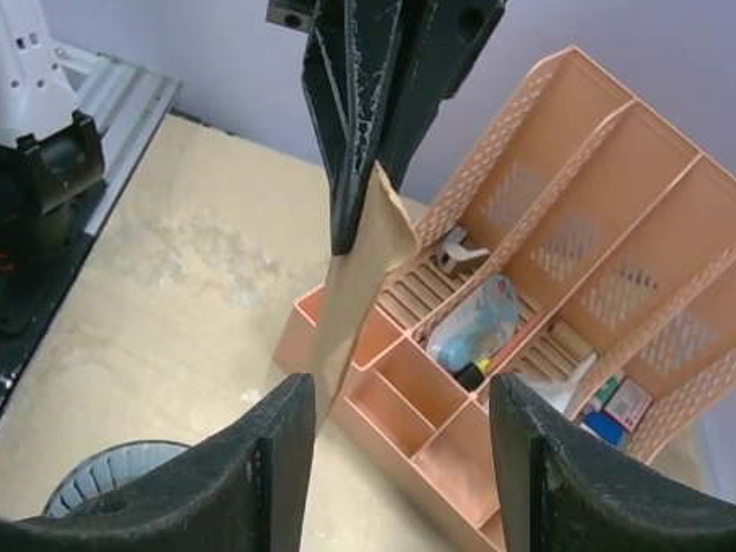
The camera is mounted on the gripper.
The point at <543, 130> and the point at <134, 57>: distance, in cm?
49.1 cm

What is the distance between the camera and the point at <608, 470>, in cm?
8.4 cm

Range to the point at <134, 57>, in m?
0.792 m

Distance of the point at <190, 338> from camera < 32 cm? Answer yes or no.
No

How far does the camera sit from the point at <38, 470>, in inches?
19.0 in

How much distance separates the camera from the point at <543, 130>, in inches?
26.1 in

